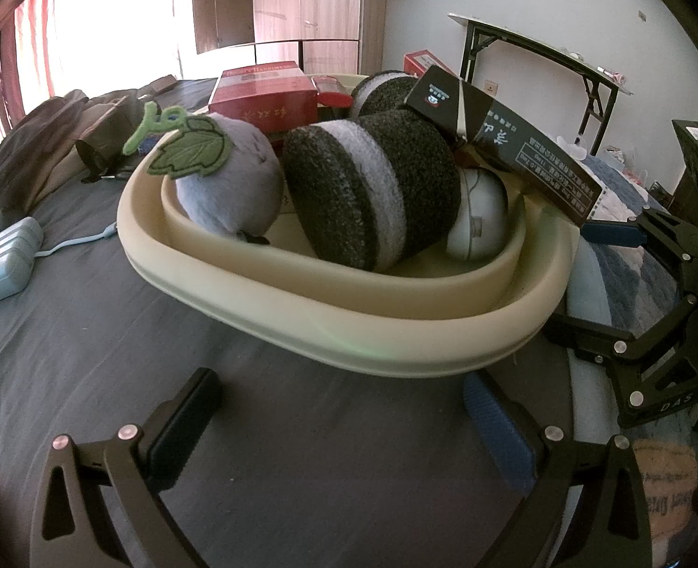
1. how much further back is the surface at (x=152, y=199) compared to the surface at (x=259, y=158)
Give it in millimeters. Just the number.
32
2. Quick sanity check: the surface at (x=391, y=186) more than 200 mm out from the camera? Yes or no?
No.
3. What's the camera's distance to the surface at (x=408, y=137) in millimeters? Just the number.
94
